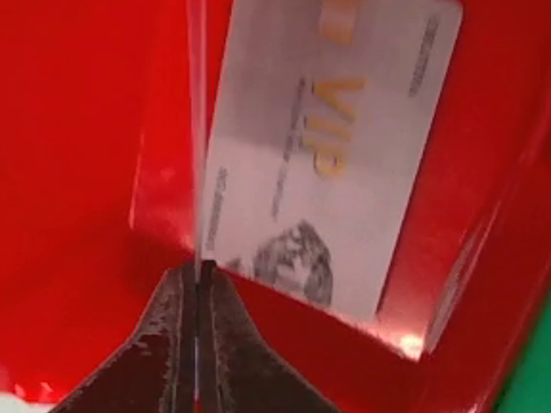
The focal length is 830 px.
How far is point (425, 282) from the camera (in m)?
0.203
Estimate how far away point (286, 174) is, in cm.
21.2
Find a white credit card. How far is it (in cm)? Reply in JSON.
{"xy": [343, 37], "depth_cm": 19.1}
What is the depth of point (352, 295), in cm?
21.6
